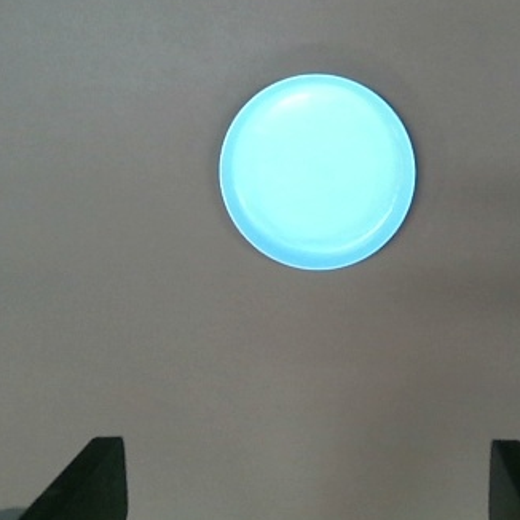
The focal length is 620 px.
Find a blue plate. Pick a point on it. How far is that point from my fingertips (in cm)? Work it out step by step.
Where the fingertips would meet: at (307, 475), depth ~ 16.4 cm
Blue plate: at (318, 173), depth ~ 59.9 cm
Forward = object depth - fingertip depth = 59.9 - 16.4 = 43.5 cm
Right of the fingertips ~ -1.7 cm
Down from the fingertips ~ -12.8 cm
Straight-line distance = sqrt(forward**2 + right**2 + down**2) = sqrt(43.5**2 + (-1.7)**2 + (-12.8)**2) = 45.4 cm
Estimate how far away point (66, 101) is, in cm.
59.6
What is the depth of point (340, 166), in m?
0.597
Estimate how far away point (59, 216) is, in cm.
62.0
